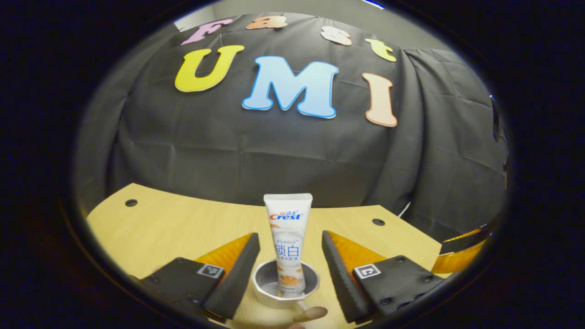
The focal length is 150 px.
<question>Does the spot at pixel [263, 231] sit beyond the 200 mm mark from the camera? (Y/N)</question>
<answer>Y.</answer>
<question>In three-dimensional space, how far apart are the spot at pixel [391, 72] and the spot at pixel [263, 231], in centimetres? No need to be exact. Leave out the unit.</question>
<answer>115</answer>
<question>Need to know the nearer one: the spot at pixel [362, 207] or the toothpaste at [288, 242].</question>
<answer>toothpaste at [288, 242]</answer>
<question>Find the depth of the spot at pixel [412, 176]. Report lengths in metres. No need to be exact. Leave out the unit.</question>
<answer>0.69</answer>
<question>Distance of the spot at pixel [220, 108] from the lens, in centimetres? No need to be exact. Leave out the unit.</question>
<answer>54</answer>
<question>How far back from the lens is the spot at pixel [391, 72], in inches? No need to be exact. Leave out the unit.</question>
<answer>22</answer>
